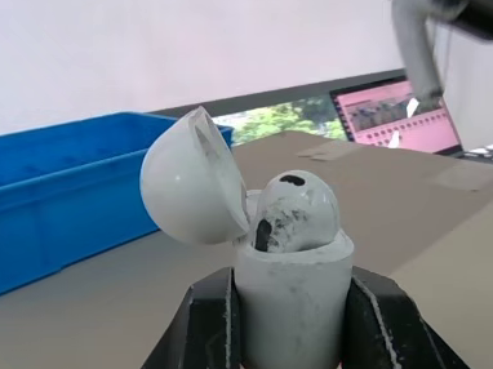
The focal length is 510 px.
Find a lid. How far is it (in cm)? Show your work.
Pixel: (192, 190)
Endpoints: (165, 133), (219, 241)
Size in pixels = sqrt((219 - 165)^2 + (241 - 133)^2) = 121 px
Real size: about 2.0 cm
Depth = focal length * real size / size in pixels = 510 * 2.0 / 121 = 8.4 cm
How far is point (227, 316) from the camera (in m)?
0.074
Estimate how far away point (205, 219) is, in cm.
8.2
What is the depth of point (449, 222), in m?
0.470
